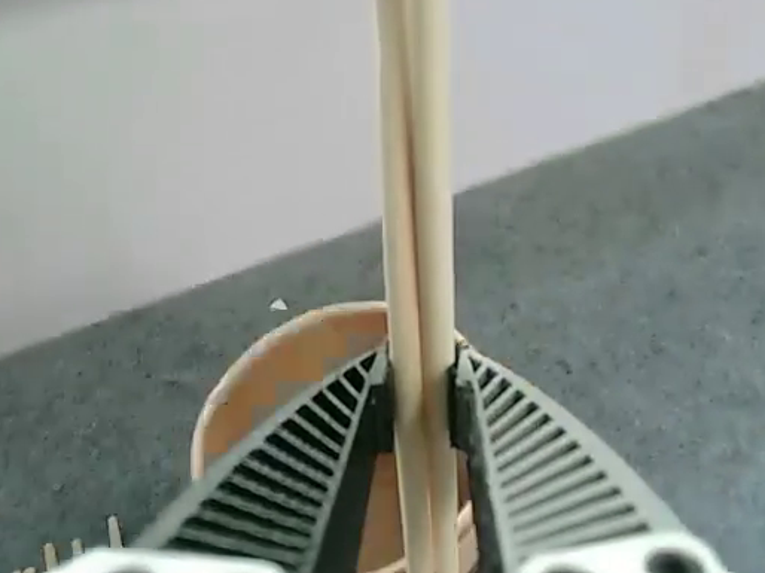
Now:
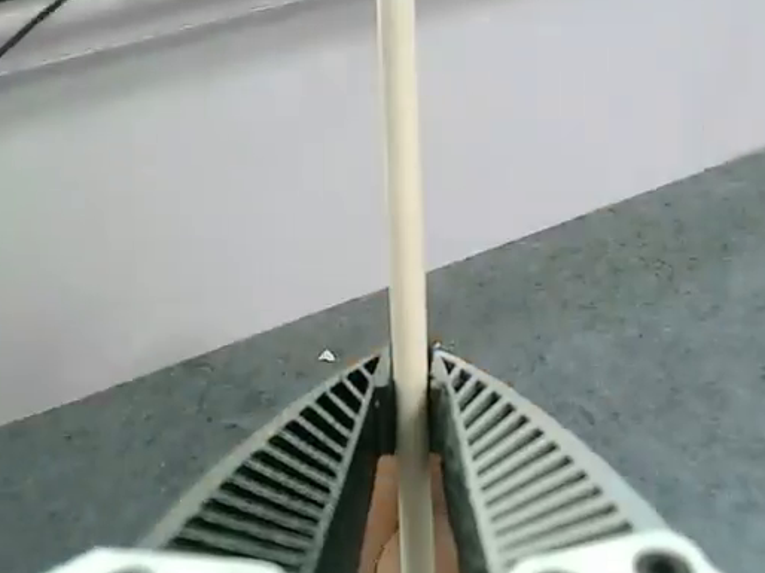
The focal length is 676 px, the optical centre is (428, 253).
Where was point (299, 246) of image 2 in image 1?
[249, 187]
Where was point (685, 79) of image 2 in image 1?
[671, 6]
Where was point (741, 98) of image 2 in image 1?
[731, 29]
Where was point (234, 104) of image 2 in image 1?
[164, 21]
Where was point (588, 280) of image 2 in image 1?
[565, 221]
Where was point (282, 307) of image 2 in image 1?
[232, 255]
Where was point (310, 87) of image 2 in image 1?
[252, 2]
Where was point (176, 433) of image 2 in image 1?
[111, 391]
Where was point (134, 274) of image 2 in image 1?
[62, 217]
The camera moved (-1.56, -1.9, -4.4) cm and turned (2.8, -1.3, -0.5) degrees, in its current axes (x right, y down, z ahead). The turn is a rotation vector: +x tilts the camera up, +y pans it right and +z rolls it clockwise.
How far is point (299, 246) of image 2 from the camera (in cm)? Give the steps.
Same point in image 1: (249, 187)
Lens distortion: small
With the camera's turn undone = (249, 187) rotated by (-2.8, 1.3, 0.5) degrees = (266, 219)
Disparity in x = 266 - 299 = -33 px
Pixels from centre = 266 - 428 = -162 px
Depth = (focal length · move right - pixels from centre · move ahead) / disparity = (676 · (-1.56) - (-162) · (-4.4)) / (-33) = (-1054.56 - 712.8) / (-33) = -1767.36 / (-33) = 53.6 cm
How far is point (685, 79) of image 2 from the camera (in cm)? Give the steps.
Same point in image 1: (671, 6)
Lens distortion: small
With the camera's turn undone = (671, 6) rotated by (-2.8, 1.3, 0.5) degrees = (686, 43)
Disparity in y = 43 - 79 = -36 px
Pixels from centre = 43 - 253 = -210 px
Depth = (focal length · move down - pixels from centre · move ahead) / disparity = (676 · (-1.9) - (-210) · (-4.4)) / (-36) = (-1284.4 - 924) / (-36) = -2208.4 / (-36) = 61.3 cm
